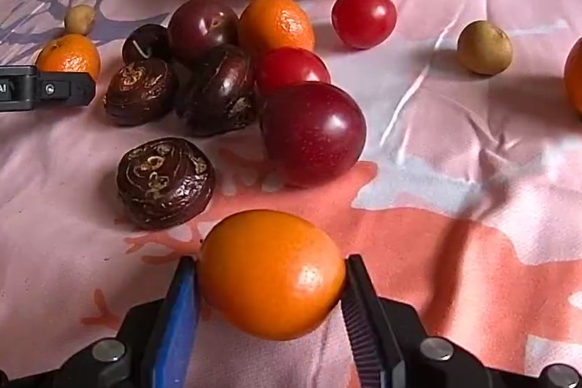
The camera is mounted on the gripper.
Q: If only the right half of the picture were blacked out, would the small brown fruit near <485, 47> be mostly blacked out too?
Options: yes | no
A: yes
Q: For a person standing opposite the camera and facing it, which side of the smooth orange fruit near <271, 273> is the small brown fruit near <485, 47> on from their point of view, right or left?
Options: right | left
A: left
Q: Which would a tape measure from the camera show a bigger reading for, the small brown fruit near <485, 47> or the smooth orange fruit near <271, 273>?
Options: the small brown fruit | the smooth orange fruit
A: the small brown fruit
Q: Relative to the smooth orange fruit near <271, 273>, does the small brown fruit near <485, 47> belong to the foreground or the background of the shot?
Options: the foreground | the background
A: the background
